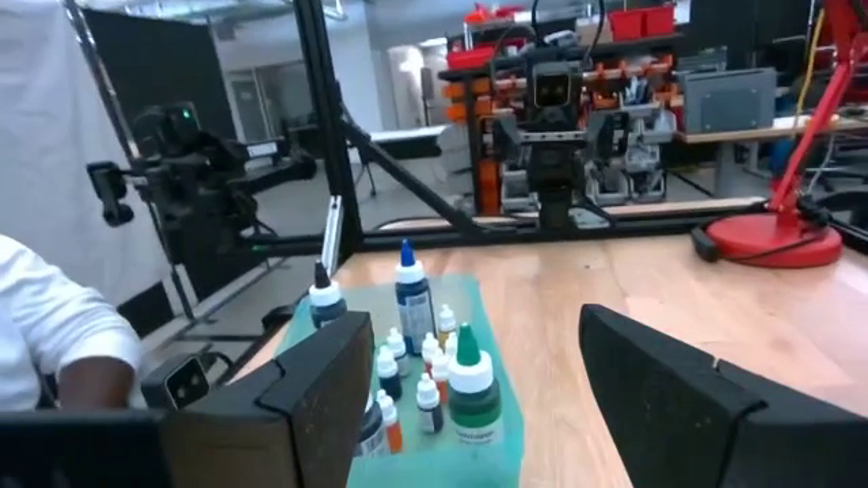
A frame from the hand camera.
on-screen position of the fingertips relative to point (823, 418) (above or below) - above
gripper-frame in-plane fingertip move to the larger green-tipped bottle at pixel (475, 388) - 1.2 centimeters right, then 11.5 centimeters down
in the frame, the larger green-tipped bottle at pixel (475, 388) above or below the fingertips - below
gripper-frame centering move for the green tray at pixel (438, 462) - 0.9 centimeters left, then 14.8 centimeters down
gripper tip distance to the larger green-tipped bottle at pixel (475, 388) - 16.5 centimeters
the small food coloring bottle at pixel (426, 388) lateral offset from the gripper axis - 1.9 centimeters left
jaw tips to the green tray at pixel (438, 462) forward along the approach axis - 9.4 centimeters
